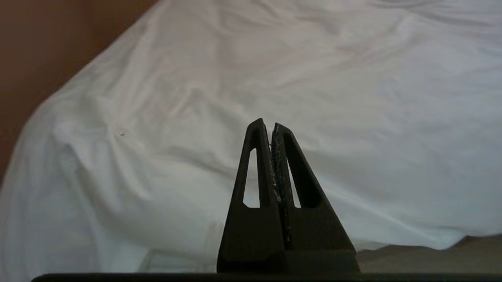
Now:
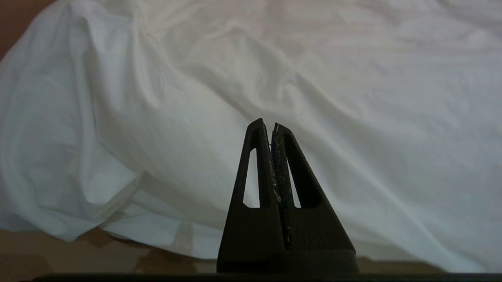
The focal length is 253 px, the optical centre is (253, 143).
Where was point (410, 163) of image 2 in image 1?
[371, 173]
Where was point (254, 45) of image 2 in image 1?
[215, 108]
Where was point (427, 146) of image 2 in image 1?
[380, 155]
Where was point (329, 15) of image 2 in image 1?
[275, 43]
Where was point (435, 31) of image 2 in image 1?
[370, 30]
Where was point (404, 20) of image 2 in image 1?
[342, 26]
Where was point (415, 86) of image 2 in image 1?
[357, 105]
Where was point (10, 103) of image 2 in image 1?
[24, 228]
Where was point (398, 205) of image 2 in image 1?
[372, 210]
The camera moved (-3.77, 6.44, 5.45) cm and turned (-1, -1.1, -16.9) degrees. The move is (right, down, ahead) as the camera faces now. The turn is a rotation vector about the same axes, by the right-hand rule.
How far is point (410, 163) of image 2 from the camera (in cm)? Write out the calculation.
In image 1: (371, 173)
Lens distortion: small
With the camera's turn undone = (371, 173) rotated by (1, 1.1, 16.9) degrees = (363, 203)
Shift in x = 363 − 410 = -47 px
Pixels from centre = 363 − 253 = 110 px
Depth = (focal length × move right − pixels from centre × move ahead) / shift = (253 × (-3.77) − 110 × 5.45) / (-47) = (-953.81 − 599.5) / (-47) = -1553.31 / (-47) = 33.0 cm
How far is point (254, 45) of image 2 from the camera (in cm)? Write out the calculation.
In image 1: (215, 108)
Lens distortion: small
With the camera's turn undone = (215, 108) rotated by (1, 1.1, 16.9) degrees = (232, 95)
Shift in y = 95 − 45 = 50 px
Pixels from centre = 95 − 143 = -48 px
Depth = (focal length × move down − pixels from centre × move ahead) / shift = (253 × 6.44 − (-48) × 5.45) / 50 = (1629.32 − (-261.6)) / 50 = 1890.92 / 50 = 37.8 cm
